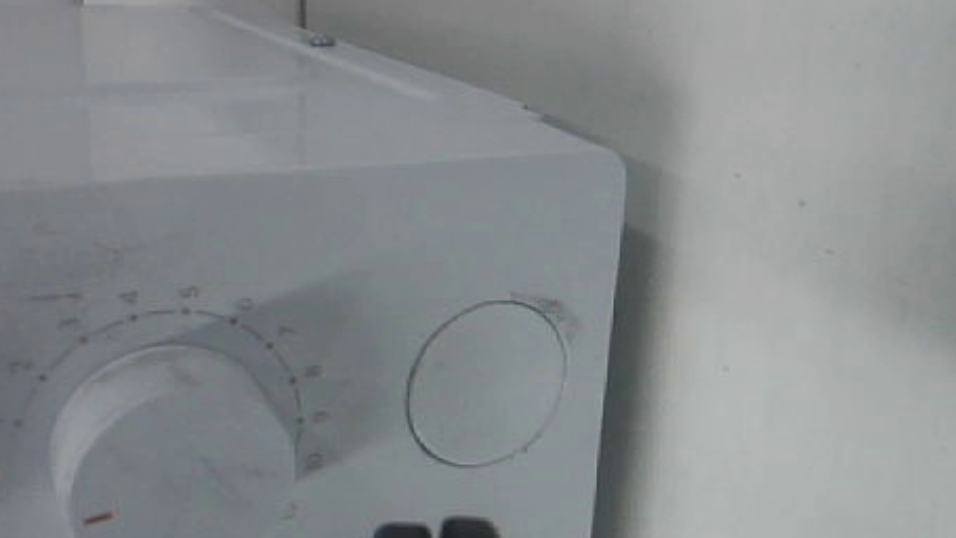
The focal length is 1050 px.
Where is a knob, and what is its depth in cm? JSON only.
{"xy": [171, 444], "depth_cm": 16.2}
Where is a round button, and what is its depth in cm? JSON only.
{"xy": [490, 375], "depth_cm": 20.3}
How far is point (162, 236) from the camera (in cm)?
16.8
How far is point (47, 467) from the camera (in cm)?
17.2
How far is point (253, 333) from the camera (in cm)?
17.9
